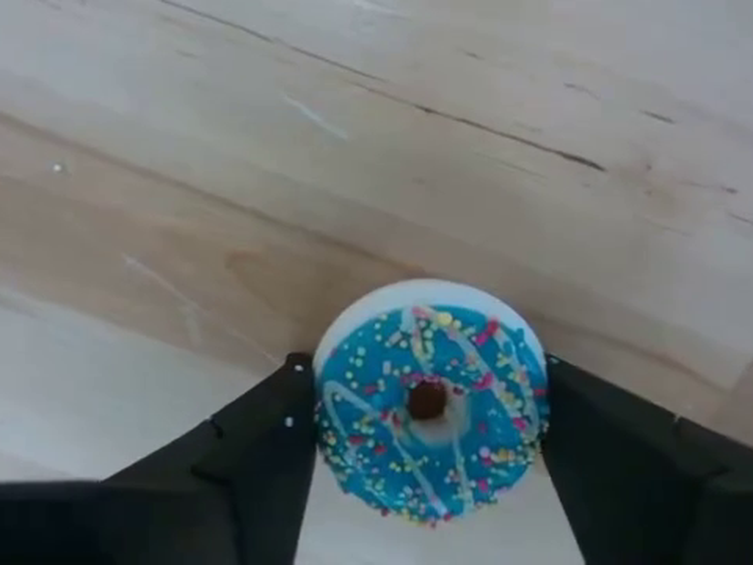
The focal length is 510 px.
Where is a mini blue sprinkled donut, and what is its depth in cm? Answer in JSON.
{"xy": [432, 405], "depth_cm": 9.3}
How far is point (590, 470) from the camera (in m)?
0.081
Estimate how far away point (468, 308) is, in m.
0.090
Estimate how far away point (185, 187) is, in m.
0.100
